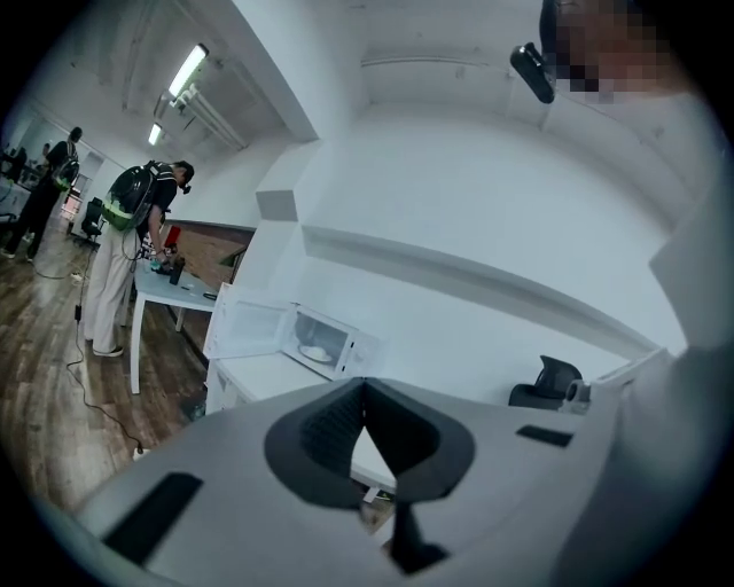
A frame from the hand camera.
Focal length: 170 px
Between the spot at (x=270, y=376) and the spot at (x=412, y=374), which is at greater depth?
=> The spot at (x=412, y=374).
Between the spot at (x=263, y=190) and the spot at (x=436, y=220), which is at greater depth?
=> The spot at (x=263, y=190).
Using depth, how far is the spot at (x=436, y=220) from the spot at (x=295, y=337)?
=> About 0.949 metres.
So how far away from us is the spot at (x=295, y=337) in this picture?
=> About 0.828 metres.
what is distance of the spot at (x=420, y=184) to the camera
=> About 0.909 metres.
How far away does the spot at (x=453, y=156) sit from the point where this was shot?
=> About 0.898 metres.
